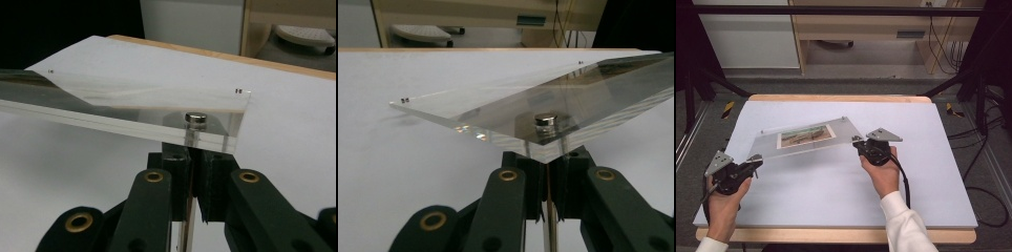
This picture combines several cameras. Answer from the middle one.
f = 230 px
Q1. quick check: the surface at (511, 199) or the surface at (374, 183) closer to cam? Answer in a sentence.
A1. Between the surface at (374, 183) and the surface at (511, 199), the nearer to the camera turns out to be the surface at (511, 199).

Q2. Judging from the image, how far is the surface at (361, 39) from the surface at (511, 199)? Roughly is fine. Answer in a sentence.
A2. A string stretched from the surface at (361, 39) to the surface at (511, 199) would measure 136 centimeters.

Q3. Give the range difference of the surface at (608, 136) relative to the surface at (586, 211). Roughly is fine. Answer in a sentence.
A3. Along the optical axis, the surface at (608, 136) lies beyond the surface at (586, 211) by 22 centimeters.

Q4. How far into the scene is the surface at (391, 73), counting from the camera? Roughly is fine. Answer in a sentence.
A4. Relative to the camera, the surface at (391, 73) sits at a depth of 33 centimeters.

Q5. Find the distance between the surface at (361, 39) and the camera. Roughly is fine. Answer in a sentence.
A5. The surface at (361, 39) has a depth from the camera of 114 centimeters.

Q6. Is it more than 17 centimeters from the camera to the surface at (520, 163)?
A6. no

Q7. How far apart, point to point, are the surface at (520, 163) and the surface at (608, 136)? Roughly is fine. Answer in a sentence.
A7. The 3D distance between the surface at (520, 163) and the surface at (608, 136) comes to 25 centimeters.

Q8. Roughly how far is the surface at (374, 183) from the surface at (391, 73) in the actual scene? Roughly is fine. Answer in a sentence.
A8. A string stretched from the surface at (374, 183) to the surface at (391, 73) would measure 19 centimeters.

